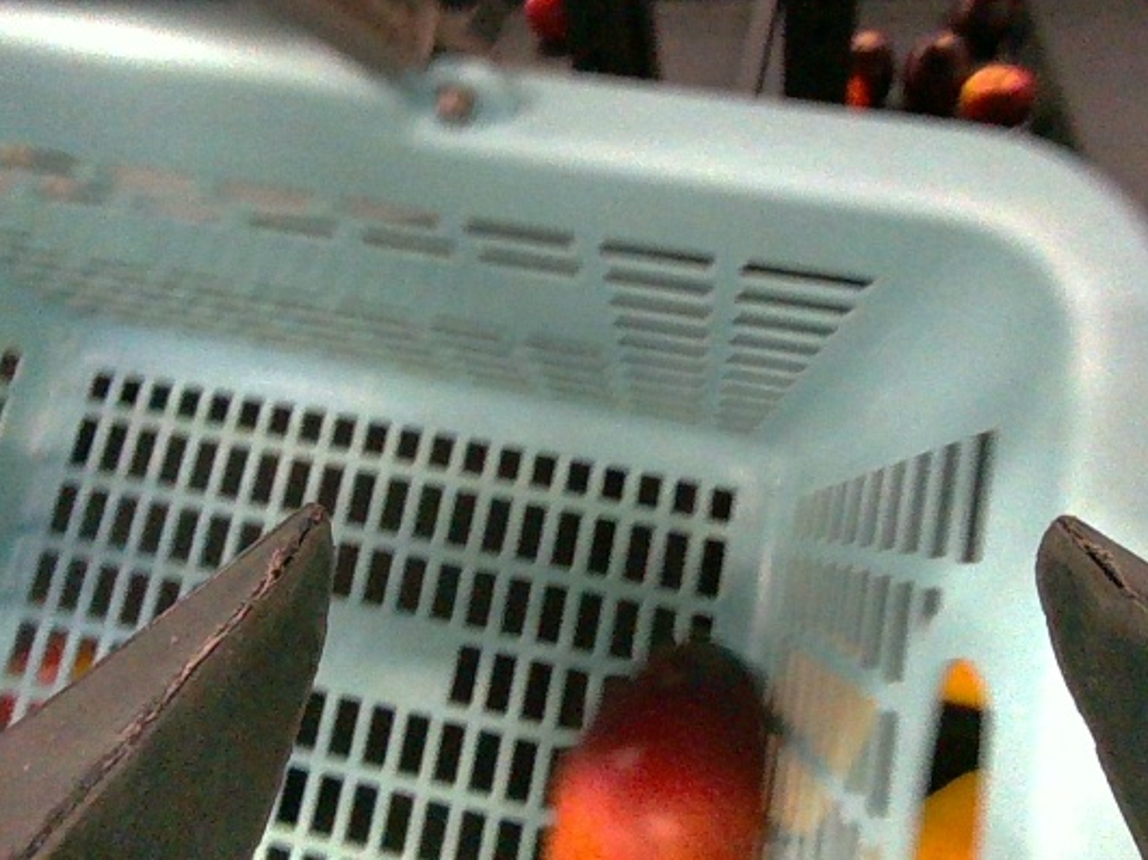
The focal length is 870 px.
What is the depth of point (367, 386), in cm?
34.6
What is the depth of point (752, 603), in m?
0.313
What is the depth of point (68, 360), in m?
0.363
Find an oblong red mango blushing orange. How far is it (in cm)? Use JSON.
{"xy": [663, 774], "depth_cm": 26.5}
